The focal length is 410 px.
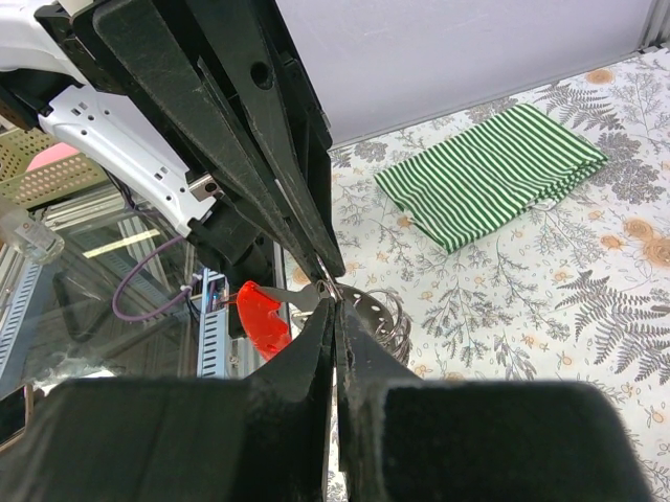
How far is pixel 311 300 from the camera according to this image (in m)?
0.18

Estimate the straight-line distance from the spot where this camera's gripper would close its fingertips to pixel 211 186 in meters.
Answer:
0.11

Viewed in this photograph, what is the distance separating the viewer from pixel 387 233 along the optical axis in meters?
0.60

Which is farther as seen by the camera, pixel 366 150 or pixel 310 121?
pixel 366 150

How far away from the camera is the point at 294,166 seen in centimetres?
15.4

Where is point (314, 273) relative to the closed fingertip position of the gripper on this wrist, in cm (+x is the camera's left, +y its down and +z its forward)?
(0.9, -1.2, 1.0)

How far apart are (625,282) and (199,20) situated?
0.52 meters

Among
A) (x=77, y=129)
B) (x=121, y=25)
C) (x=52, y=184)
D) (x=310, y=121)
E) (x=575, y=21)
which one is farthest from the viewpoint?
(x=52, y=184)

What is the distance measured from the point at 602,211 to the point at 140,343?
0.67m

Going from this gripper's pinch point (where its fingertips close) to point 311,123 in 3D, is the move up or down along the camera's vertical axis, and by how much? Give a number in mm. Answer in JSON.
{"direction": "up", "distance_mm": 82}

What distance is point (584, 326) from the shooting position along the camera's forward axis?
0.45m

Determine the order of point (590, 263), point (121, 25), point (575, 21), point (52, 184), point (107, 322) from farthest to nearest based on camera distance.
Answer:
point (52, 184) → point (575, 21) → point (107, 322) → point (590, 263) → point (121, 25)

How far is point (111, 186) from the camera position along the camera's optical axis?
864 mm

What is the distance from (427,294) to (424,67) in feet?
1.42

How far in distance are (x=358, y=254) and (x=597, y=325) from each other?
0.998 feet

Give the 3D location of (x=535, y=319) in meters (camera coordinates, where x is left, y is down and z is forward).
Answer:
(-0.228, 0.074, 0.472)

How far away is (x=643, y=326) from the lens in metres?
0.44

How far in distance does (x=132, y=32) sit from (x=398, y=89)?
0.68 metres

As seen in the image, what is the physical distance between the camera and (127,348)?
1.964 feet

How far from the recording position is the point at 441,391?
0.03 m

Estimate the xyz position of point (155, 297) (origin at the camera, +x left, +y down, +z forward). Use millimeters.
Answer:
(288, 66, 642)

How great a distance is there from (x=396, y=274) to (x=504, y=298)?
139mm

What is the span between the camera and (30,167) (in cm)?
93.7

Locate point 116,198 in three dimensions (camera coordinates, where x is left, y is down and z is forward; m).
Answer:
(0.454, -0.118, 0.833)

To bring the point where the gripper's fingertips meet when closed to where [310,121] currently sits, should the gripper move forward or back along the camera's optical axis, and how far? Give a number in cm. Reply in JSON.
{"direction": "forward", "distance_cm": 4.6}

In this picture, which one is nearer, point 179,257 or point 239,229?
point 239,229

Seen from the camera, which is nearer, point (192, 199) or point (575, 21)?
point (192, 199)
